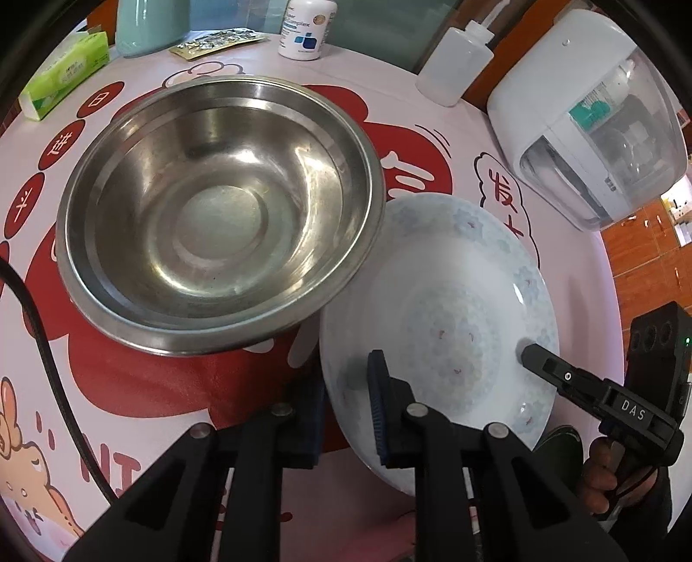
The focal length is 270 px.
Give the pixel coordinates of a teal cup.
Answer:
[149,26]

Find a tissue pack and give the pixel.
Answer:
(65, 73)

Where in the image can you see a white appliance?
(588, 113)

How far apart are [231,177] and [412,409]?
149 mm

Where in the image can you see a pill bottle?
(305, 28)

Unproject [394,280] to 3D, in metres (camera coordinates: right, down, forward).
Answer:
(0.027, -0.007, 0.144)

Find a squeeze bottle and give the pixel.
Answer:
(456, 65)

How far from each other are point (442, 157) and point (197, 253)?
0.219m

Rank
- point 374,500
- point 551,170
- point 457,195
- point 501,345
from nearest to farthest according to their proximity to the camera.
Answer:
point 374,500, point 501,345, point 457,195, point 551,170

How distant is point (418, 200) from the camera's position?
0.469 feet

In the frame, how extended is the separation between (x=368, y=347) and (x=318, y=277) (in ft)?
0.179

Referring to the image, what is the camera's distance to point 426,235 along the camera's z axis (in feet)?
0.506

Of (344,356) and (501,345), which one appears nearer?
(344,356)

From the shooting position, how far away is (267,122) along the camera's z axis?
123 mm

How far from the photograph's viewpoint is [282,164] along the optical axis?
0.137 m

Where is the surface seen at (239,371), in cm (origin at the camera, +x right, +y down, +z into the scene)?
(-5.0, 3.7, 11.6)

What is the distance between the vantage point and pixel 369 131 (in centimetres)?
19.4

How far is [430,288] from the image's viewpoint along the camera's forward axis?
0.153 metres

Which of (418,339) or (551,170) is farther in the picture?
(551,170)

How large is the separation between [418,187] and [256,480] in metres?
0.204

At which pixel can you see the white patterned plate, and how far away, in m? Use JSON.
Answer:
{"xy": [440, 328], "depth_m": 0.149}

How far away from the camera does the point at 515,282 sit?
16.9cm

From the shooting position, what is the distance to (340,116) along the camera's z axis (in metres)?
0.117
